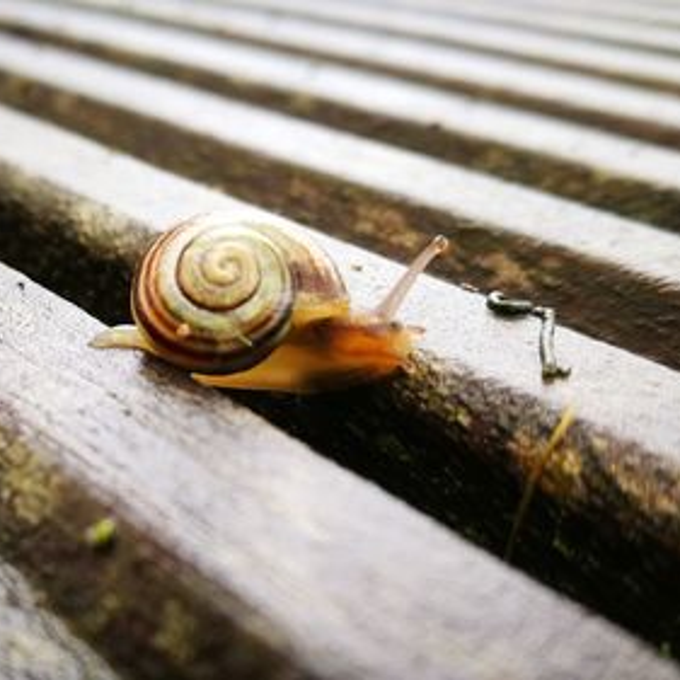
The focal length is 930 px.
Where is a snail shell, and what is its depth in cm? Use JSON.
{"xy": [231, 291], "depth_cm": 8.4}
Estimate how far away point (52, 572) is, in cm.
6.8
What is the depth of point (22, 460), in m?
0.073
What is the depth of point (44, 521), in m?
0.069
